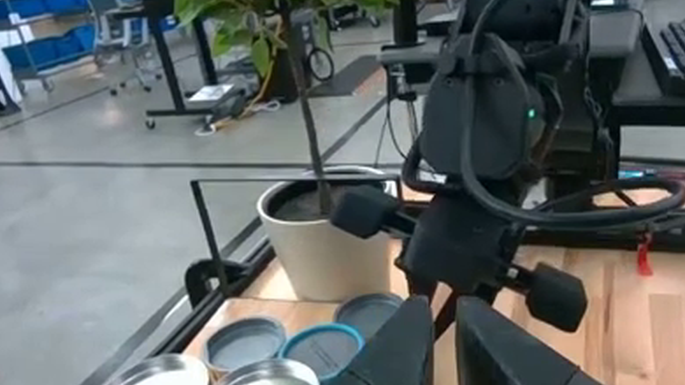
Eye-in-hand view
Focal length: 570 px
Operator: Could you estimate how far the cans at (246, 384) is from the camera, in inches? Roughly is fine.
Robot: That's 13 in.
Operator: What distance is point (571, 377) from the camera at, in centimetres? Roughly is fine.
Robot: Close to 7 cm.
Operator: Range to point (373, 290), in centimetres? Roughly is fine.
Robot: Around 56 cm.
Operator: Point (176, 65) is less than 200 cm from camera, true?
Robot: no
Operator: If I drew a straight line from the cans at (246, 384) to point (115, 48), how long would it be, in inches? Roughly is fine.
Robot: Approximately 252 in.
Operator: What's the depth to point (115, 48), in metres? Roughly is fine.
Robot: It's roughly 6.11 m from the lens.
